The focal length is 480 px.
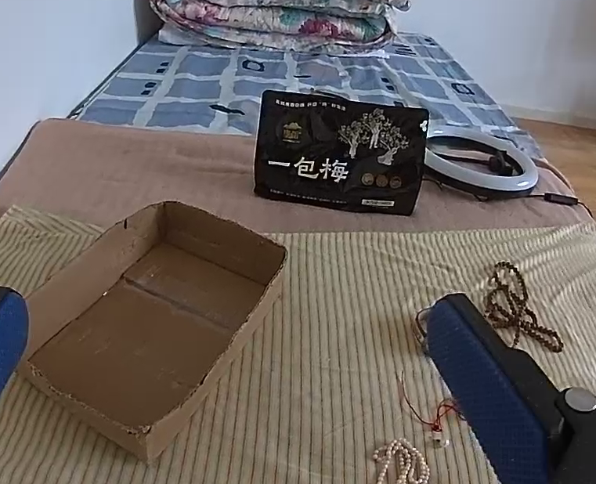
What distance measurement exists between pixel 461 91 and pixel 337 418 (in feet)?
3.508

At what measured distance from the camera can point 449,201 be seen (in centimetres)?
73.5

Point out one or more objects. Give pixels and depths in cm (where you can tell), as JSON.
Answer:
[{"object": "white pearl string", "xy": [400, 466]}, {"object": "brown bead necklace", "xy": [520, 309]}, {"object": "empty cardboard box", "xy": [156, 321], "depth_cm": 47.2}]

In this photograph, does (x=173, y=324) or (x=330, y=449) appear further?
(x=173, y=324)

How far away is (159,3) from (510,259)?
3.628 feet

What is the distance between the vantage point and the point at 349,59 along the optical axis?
1321 mm

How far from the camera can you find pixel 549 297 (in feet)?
1.874

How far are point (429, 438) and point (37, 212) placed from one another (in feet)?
1.756

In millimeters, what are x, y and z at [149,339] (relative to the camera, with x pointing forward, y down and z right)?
(452, 99, -141)

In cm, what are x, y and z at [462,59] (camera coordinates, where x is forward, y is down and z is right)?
(183.0, -72.4, 70.7)

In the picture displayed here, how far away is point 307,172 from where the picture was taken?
66.7cm

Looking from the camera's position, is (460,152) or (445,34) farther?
(445,34)

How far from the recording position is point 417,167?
25.89 inches

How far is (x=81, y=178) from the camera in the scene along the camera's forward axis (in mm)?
659

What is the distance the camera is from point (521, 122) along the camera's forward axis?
196.3cm

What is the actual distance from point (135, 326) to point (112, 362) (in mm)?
51

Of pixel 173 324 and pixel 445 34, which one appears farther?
pixel 445 34

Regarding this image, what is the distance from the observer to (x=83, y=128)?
0.760 metres
